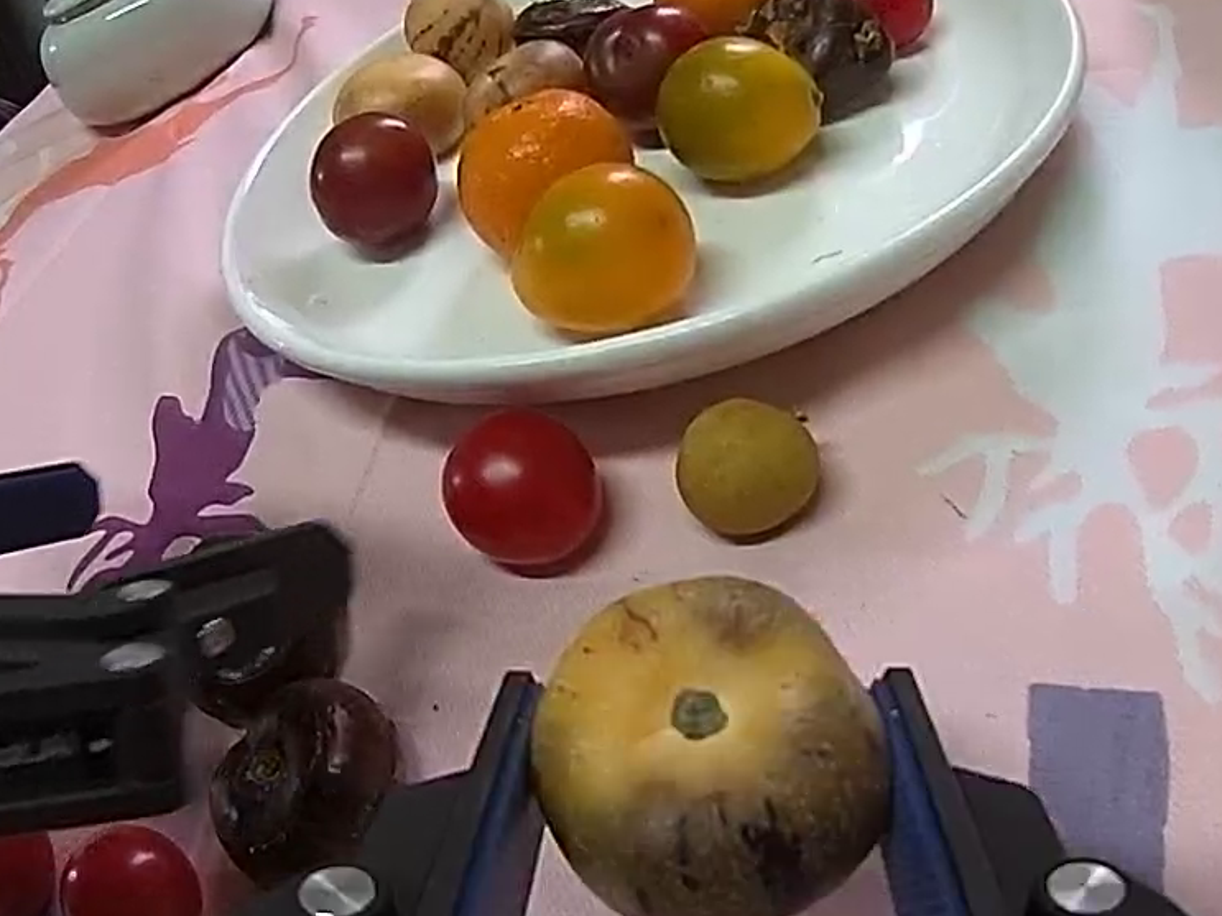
Query: If the white plate at x=915, y=175 were slid sideways to the farther side edge of the photo, which edge would it reach, right or left?
Options: right | left
Result: left
Query: Which fits the blank to make this false, farther from or closer to: 'the red tomato at x=523, y=487 is ___ the camera than the tan speckled fruit at x=714, y=777'?
Options: farther from | closer to
Result: closer to
Query: If this photo were rotated a quarter turn clockwise, would the red tomato at x=523, y=487 end up below or above the tan speckled fruit at x=714, y=777?
Options: below | above
Result: above
Query: After applying np.flipud to the image, which would appear higher, the red tomato at x=523, y=487 or the tan speckled fruit at x=714, y=777?
Options: the tan speckled fruit | the red tomato
Result: the tan speckled fruit
Query: To stack the tan speckled fruit at x=714, y=777 on top of the red tomato at x=523, y=487, which way across the picture must the tan speckled fruit at x=714, y=777 be moved, left or right?
Options: right | left
Result: left
Query: For the tan speckled fruit at x=714, y=777 and the red tomato at x=523, y=487 to be equally far from the camera by moving only the red tomato at x=523, y=487, should the red tomato at x=523, y=487 go away from the camera or toward the camera?
Options: away from the camera | toward the camera
Result: toward the camera
